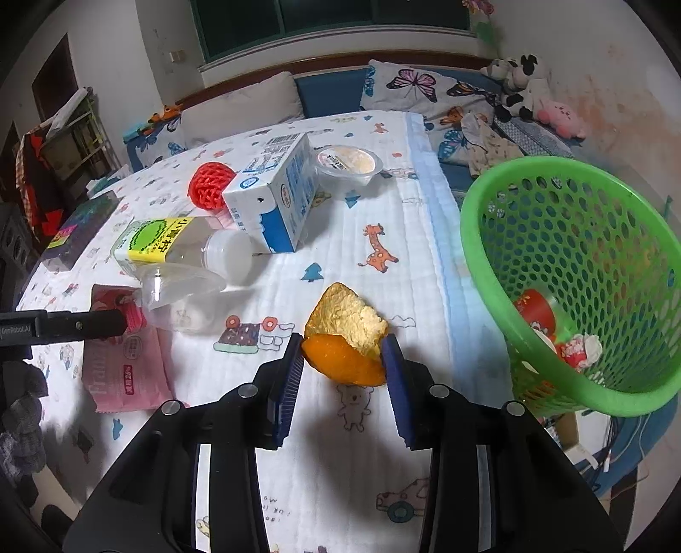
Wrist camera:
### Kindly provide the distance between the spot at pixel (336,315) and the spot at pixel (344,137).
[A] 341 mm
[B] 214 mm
[A]

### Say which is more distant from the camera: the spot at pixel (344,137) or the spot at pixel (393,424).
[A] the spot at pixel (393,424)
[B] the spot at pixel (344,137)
[B]

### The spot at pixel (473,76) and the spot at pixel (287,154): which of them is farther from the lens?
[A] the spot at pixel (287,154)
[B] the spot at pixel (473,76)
[B]

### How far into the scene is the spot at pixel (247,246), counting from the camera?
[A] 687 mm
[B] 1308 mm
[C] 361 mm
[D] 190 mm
[D]

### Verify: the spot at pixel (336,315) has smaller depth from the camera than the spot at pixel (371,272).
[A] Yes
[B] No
[A]

